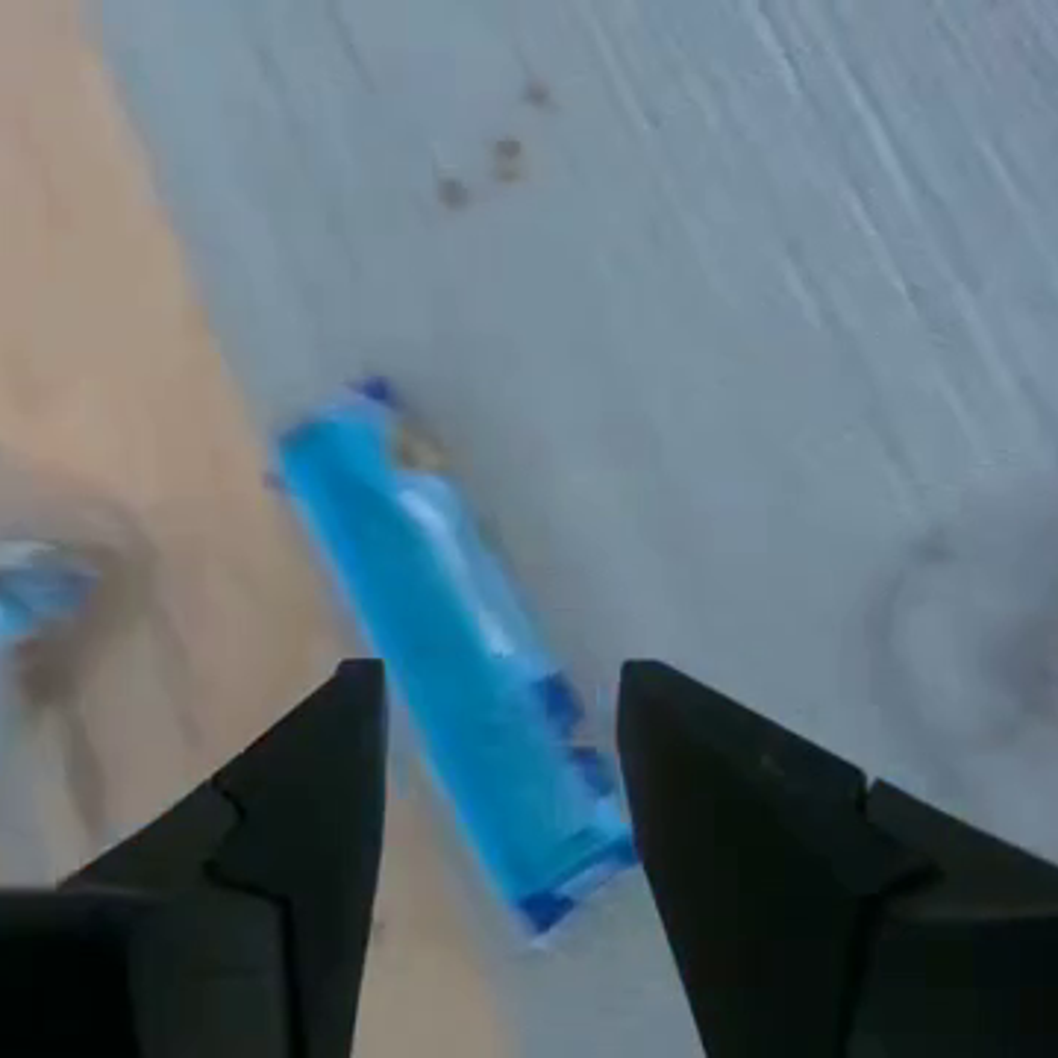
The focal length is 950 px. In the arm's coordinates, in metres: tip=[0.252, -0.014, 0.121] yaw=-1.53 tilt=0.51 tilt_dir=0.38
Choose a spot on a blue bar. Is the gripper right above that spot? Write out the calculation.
Blue bar: pixel (454, 636)
Spot straight below the gripper: (548, 668)
Error right in the picture: about -0.022 m
Error up in the picture: about 0.007 m
Picture right, in the arm's axes = (cos(yaw), sin(yaw)) = (cos(-1.53), sin(-1.53)) = (0.041, -0.999)
Picture up, in the arm's axes = (-sin(yaw), cos(yaw)) = (0.999, 0.041)
Move = error right * picture right + error up * picture up = -0.022 * (0.041, -0.999) + 0.007 * (0.999, 0.041) = (0.006, 0.022) m
Goal = tip + move = (0.252, -0.014) + (0.006, 0.022) = (0.258, 0.008) m
Distance to move = sqrt(0.006^2 + 0.022^2) = 0.023 m
Lined up (within 0.02 m)? 0.023 >= 0.02, so no
